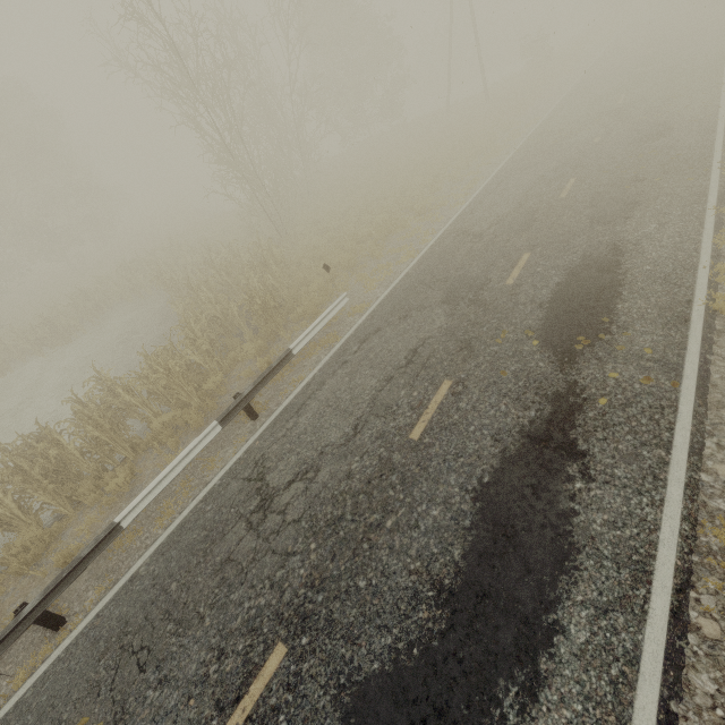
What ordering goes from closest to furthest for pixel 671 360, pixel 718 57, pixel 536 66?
pixel 671 360, pixel 718 57, pixel 536 66

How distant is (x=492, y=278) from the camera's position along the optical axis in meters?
9.66

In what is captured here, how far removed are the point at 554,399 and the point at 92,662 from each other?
27.9 ft

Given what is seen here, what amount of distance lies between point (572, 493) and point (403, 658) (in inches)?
120

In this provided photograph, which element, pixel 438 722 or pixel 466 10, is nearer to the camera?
pixel 438 722

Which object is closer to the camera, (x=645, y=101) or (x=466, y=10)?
(x=645, y=101)

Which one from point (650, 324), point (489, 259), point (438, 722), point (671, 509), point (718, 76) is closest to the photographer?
point (438, 722)

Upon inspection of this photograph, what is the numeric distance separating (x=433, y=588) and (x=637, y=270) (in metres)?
7.91

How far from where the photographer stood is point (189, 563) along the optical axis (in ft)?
20.7

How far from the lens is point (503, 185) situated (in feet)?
47.5

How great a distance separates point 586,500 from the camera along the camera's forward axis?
16.2 ft

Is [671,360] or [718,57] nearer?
[671,360]

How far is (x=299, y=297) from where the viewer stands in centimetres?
1371

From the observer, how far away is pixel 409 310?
993cm

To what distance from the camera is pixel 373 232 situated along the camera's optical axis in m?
15.2

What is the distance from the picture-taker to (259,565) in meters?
5.78

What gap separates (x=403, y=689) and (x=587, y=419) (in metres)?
4.51

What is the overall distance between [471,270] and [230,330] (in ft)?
28.8

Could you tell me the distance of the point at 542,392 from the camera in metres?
6.43

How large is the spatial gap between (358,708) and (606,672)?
2.67m

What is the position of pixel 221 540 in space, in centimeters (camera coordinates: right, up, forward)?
(-250, -316, 643)

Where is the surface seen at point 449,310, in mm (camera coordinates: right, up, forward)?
(2204, 1311, 9219)
